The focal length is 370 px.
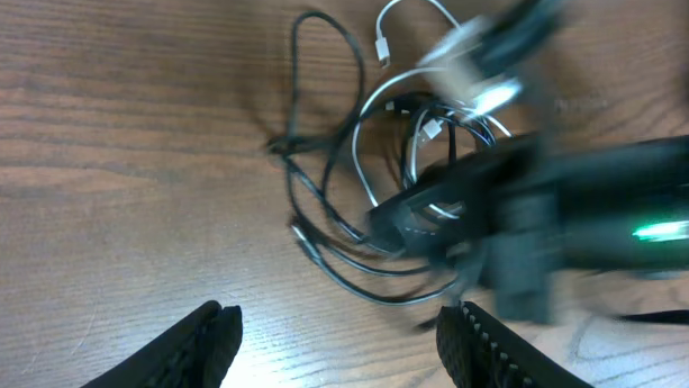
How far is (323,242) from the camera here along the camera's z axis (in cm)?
28.7

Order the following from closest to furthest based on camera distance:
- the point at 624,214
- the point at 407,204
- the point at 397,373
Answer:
the point at 624,214 < the point at 407,204 < the point at 397,373

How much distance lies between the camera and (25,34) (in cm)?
23.0

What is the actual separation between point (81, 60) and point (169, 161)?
0.086 metres

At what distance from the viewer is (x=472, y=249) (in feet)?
0.590

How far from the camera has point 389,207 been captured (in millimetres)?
214

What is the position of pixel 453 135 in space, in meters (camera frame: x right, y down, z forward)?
(0.100, -0.054, 0.337)

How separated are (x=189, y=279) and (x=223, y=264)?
0.079ft

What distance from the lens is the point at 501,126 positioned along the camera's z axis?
35.7 centimetres

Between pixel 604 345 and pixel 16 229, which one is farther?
pixel 604 345

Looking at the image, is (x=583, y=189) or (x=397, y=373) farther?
(x=397, y=373)

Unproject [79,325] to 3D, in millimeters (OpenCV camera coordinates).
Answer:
(-168, 83, 227)

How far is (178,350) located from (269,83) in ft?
0.801

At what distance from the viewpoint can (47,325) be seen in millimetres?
222

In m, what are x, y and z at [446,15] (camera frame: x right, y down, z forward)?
(0.097, -0.170, 0.347)

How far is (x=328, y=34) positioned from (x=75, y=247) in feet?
0.795

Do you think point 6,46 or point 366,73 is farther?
point 366,73

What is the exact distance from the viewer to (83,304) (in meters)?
0.229

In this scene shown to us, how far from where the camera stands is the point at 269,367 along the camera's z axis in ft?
0.871

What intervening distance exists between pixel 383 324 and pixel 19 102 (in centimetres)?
29.8

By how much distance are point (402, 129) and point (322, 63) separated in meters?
0.089

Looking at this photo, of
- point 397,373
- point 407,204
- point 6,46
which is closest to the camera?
point 407,204

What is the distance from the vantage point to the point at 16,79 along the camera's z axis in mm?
227
